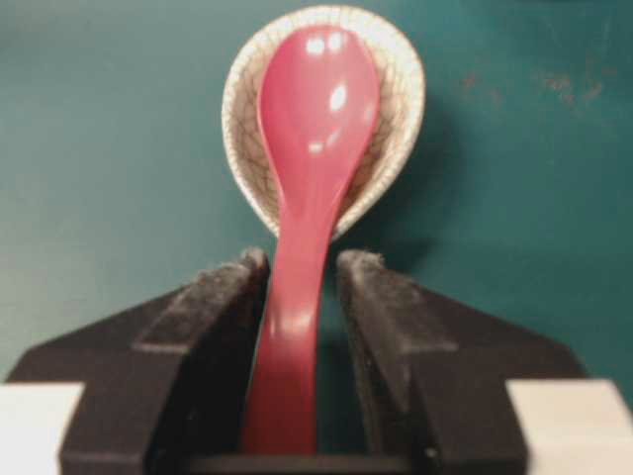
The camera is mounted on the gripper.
- How far back from the lens is the spoon at (302, 248) (meters)? Just the number.
= 0.17
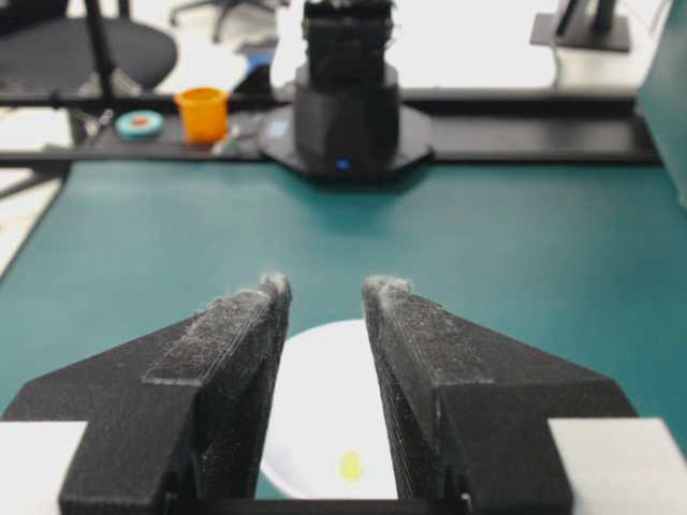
- How far back from the lens is the arm bases at (347, 97) (meters)? Just the number.
= 0.72
